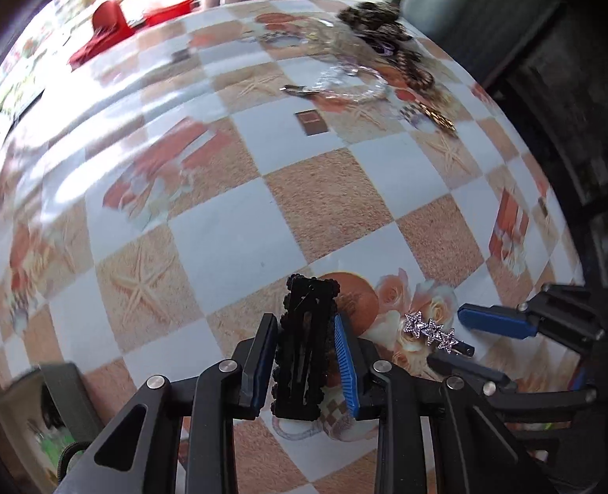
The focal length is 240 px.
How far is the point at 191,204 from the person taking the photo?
15.0 centimetres

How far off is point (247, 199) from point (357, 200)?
0.248 feet

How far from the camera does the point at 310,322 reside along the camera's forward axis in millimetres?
122

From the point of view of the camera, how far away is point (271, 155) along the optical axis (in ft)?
0.547

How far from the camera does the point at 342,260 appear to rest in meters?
0.153

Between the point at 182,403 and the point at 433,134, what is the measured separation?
27.3 centimetres

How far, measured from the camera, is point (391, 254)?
15.9 centimetres

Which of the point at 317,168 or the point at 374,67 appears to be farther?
the point at 374,67

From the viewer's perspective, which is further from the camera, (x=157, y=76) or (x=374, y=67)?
(x=374, y=67)

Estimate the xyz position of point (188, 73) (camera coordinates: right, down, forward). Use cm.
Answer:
(-11.9, -18.1, 18.3)

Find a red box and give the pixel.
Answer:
(110, 24)

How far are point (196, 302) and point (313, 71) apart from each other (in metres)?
0.234

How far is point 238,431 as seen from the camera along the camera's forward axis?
0.380 ft

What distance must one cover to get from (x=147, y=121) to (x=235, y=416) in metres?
0.230

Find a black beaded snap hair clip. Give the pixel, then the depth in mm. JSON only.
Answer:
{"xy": [303, 347], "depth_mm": 115}

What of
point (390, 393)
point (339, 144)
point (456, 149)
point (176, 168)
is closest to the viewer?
point (390, 393)

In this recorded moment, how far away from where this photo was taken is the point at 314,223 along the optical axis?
0.515 ft

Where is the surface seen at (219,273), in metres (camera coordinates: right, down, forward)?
(-0.051, 0.016, 0.141)

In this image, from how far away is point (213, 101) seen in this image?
0.576 feet
